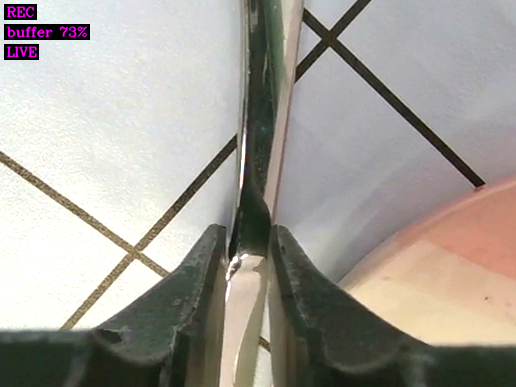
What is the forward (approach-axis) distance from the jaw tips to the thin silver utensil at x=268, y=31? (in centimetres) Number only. 3.1
